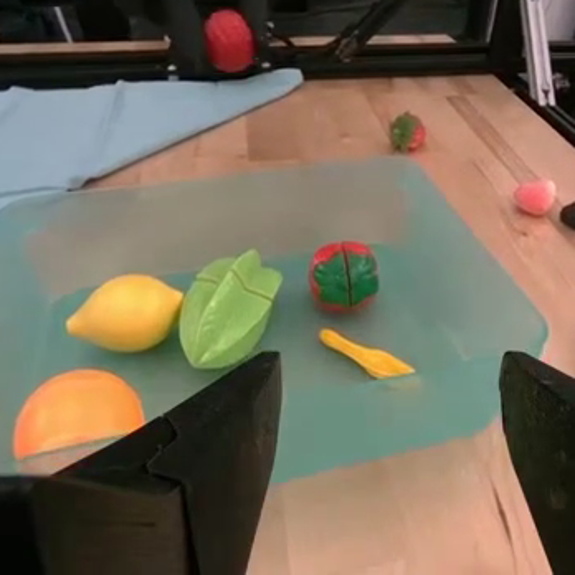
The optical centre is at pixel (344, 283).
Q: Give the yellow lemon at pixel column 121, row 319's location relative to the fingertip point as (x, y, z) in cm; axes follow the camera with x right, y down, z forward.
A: [-13.0, 0.0, 17.5]
